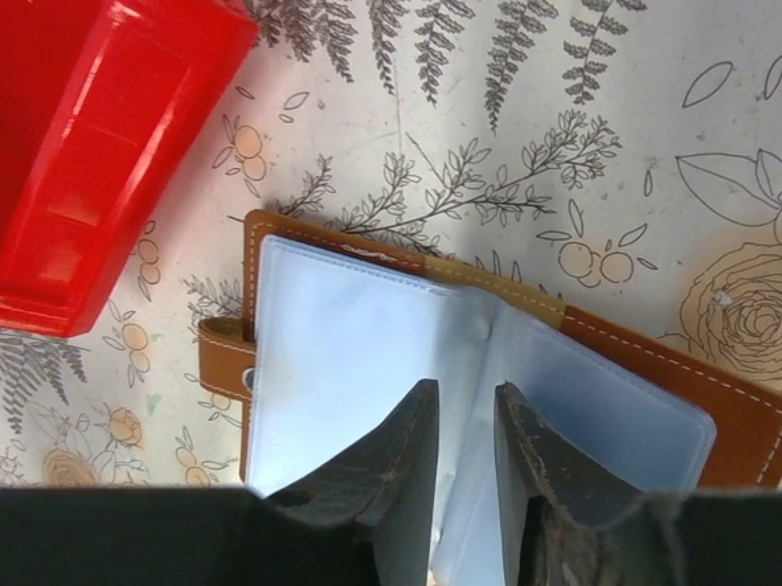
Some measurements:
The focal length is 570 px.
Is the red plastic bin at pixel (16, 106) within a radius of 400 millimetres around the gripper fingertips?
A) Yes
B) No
A)
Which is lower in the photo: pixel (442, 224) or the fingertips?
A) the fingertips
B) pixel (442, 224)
A)
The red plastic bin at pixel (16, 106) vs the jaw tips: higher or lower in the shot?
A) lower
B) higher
B)
